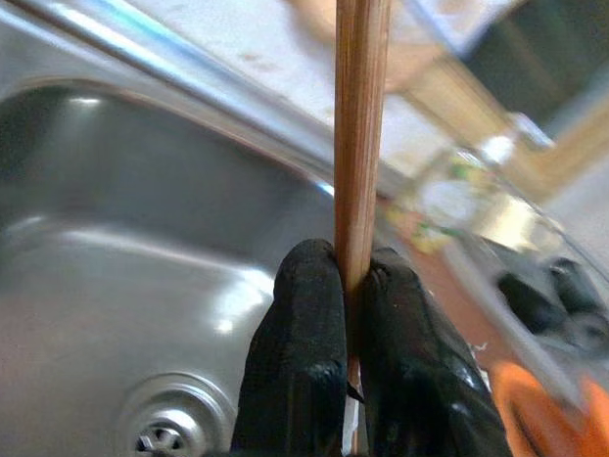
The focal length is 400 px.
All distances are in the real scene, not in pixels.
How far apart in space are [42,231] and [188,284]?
0.472 feet

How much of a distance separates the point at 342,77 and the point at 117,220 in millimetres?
326

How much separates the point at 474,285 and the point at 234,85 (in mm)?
361

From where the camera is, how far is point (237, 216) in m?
0.40

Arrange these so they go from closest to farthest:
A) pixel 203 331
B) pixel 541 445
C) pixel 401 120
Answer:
pixel 541 445
pixel 203 331
pixel 401 120

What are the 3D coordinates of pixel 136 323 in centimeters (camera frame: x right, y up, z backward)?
(-15.0, -8.5, -35.5)

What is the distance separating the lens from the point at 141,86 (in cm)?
30.9

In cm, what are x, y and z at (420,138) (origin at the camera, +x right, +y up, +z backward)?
(15.6, 12.1, -53.0)

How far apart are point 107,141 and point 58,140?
37 millimetres

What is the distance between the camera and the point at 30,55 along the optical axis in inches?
9.98

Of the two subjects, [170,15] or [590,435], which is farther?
[170,15]

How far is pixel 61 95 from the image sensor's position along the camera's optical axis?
0.821ft

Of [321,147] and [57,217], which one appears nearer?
[57,217]

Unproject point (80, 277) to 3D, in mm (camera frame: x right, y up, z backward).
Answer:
(-189, -41, -336)

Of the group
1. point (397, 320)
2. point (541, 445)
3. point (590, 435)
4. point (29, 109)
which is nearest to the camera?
point (397, 320)

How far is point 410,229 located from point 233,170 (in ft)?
0.73

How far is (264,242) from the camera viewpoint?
17.23 inches

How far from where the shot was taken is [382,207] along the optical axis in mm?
487

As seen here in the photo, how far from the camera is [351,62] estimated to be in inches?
3.02

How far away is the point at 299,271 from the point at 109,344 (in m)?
0.31

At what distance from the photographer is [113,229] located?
0.36m

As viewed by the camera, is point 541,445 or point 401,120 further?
point 401,120

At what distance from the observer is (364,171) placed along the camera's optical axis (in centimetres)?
8.0
